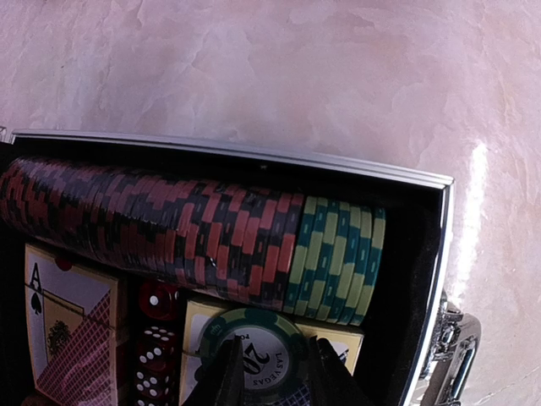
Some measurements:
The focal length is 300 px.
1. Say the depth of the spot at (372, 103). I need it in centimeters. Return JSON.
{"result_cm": 12.2}
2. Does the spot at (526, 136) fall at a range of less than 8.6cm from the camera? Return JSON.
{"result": false}
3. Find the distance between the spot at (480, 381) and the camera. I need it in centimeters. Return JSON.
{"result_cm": 10.6}
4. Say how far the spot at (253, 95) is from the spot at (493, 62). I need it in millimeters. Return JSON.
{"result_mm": 128}
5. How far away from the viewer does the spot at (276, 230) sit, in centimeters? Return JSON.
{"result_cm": 8.2}
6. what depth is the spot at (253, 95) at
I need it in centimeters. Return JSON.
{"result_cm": 13.0}
